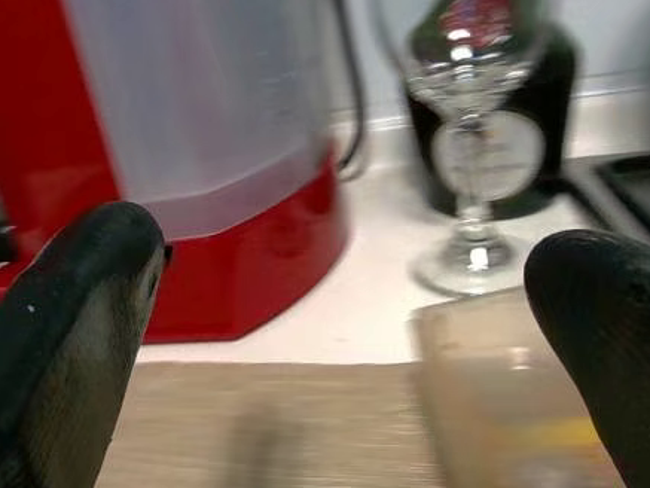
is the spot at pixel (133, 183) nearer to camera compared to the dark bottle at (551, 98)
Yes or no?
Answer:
Yes
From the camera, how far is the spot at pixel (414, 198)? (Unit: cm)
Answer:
The spot at pixel (414, 198) sits about 38.1cm away.
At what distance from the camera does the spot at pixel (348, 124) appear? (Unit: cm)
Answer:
It's about 41.7cm away.
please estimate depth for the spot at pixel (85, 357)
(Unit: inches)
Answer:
Approximately 2.8in.
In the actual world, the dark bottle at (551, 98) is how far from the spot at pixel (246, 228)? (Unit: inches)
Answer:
approx 6.8in
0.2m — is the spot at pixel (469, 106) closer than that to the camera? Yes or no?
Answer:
No
